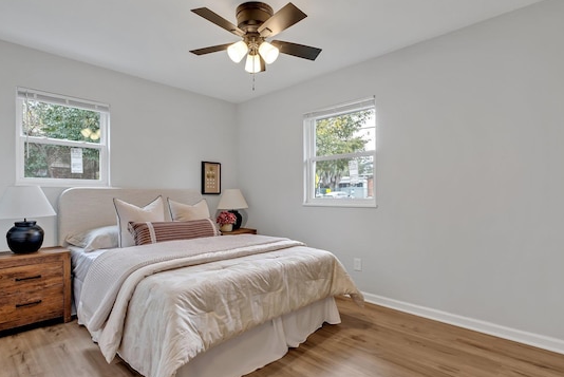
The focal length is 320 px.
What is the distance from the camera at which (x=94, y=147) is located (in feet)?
11.4

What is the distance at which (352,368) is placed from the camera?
6.89ft

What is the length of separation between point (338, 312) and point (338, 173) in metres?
1.59

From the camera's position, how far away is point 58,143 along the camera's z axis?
3.22 metres

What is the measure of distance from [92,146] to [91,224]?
2.93 feet

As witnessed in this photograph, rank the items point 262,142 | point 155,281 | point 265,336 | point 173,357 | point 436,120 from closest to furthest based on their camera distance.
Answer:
point 173,357
point 155,281
point 265,336
point 436,120
point 262,142

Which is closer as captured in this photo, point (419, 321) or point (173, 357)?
point (173, 357)

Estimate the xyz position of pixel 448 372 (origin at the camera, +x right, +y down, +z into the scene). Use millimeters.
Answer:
(1084, 1205, 2084)

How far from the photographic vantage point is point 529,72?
2.60 metres

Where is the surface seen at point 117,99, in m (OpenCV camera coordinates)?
(-1.91, -1.03, 3.63)

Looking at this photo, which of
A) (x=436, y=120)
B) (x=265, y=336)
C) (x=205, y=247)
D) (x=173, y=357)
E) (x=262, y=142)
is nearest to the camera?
(x=173, y=357)

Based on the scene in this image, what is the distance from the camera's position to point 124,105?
145 inches

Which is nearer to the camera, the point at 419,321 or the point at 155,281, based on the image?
the point at 155,281

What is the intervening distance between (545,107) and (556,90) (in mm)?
128

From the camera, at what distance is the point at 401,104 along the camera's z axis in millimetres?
3273

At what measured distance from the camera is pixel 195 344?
1.56 meters

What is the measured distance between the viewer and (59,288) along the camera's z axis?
2678 millimetres

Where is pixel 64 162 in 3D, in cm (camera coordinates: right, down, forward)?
(-232, -28, 327)

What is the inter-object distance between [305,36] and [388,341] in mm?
2702

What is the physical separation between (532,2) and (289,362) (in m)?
3.23

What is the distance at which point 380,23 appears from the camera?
2788mm

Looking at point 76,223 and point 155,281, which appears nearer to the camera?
point 155,281

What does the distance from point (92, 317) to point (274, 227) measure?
8.86 feet
